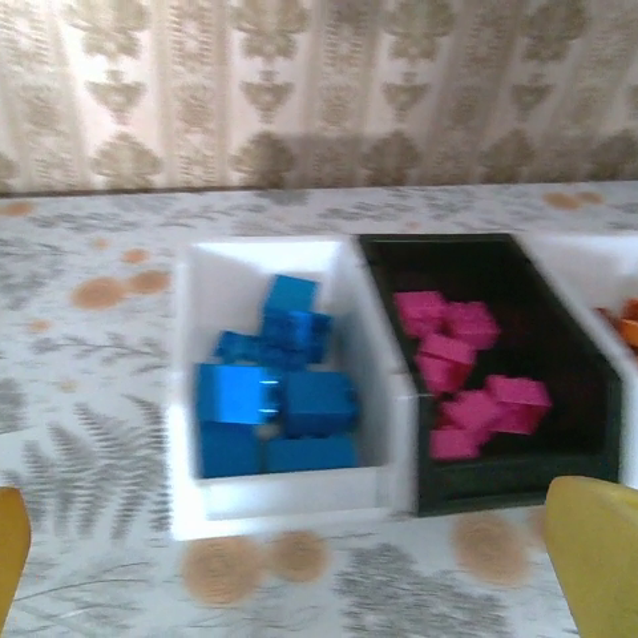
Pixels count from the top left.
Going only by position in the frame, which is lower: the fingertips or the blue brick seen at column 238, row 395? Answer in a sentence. In the frame, the fingertips appear lower than the blue brick seen at column 238, row 395.
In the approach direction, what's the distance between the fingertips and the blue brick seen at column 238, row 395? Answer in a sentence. Along the tool axis, the blue brick seen at column 238, row 395 sits beyond the tool tip by 6.5 in.
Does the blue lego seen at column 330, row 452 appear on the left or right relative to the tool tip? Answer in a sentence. Compared with the jaws, the blue lego seen at column 330, row 452 is off to the right.
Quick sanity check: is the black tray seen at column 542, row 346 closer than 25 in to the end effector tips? yes
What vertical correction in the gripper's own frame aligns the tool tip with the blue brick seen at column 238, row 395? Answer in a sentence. The gripper's vertical error to the blue brick seen at column 238, row 395, expressed in its own frame, is 3.4 in down.
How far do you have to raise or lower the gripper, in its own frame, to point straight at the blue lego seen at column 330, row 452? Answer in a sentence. The up/down offset of the blue lego seen at column 330, row 452 from the tool axis, in the gripper's frame, is 4.5 in down.
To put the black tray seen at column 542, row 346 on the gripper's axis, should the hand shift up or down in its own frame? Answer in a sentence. In the gripper's own frame, pointing straight at the black tray seen at column 542, row 346 requires the gripper to move down.
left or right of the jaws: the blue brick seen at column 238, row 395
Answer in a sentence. Horizontally, the blue brick seen at column 238, row 395 is offset from the gripper to the left.
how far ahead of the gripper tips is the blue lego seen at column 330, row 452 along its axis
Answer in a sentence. The blue lego seen at column 330, row 452 lies ahead of the gripper tips, along the gripper axis, by 6.0 in.
